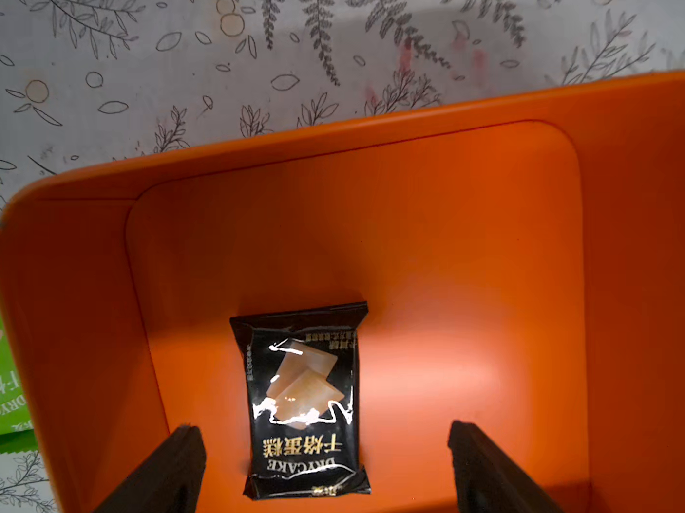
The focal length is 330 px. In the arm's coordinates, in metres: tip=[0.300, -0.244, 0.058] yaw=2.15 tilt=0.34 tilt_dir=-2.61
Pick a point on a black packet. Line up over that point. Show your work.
Black packet: at (296, 346)
Where the gripper would land: (317, 380)
Error right in the image ~ -0.008 m
Error up in the image ~ 0.013 m
Image right, in the arm's axes = (cos(yaw), sin(yaw)) = (cos(2.15), sin(2.15)) = (-0.547, 0.837)
Image up, in the arm's axes = (-sin(yaw), cos(yaw)) = (-0.837, -0.547)
Move = error right * image right + error up * image up = -0.008 * (-0.547, 0.837) + 0.013 * (-0.837, -0.547) = (-0.007, -0.014) m
Target = tip + move = (0.300, -0.244) + (-0.007, -0.014) = (0.293, -0.258) m
Length of the move = sqrt((-0.007)**2 + (-0.014)**2) = 0.016 m
Lined up before moving (within 0.02 m)? 0.016 < 0.02, so yes
